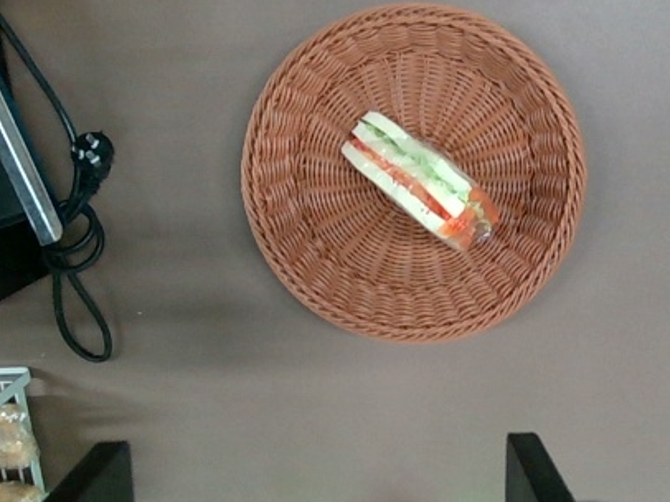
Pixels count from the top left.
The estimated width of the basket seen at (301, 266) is 29.4 cm.
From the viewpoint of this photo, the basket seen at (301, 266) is 57.9 cm away.
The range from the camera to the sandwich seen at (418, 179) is 49.8 cm.
